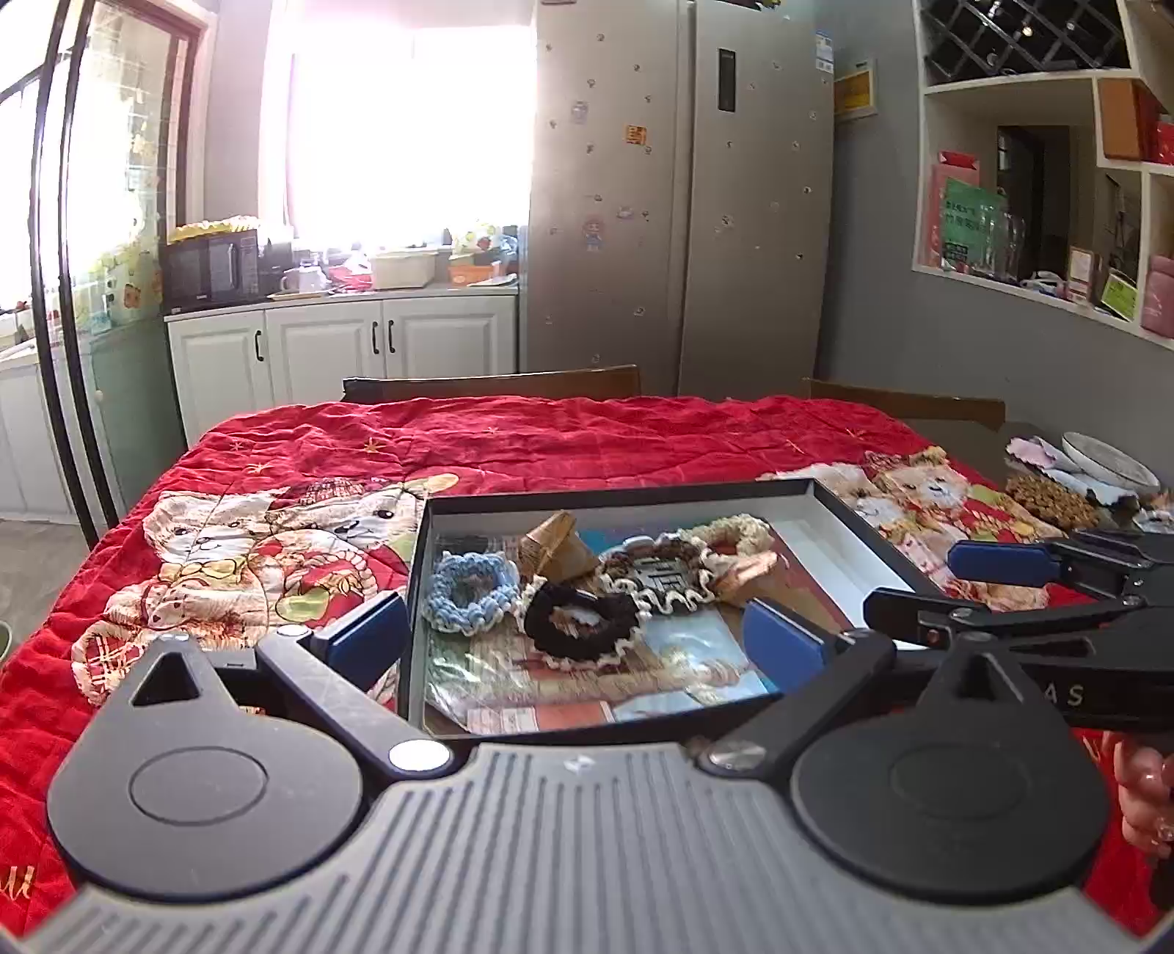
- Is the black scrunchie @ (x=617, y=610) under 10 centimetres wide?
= yes
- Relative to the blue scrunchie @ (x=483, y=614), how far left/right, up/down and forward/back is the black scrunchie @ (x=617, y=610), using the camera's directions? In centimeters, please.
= 7.6 to the right, 0.4 up, 0.4 back
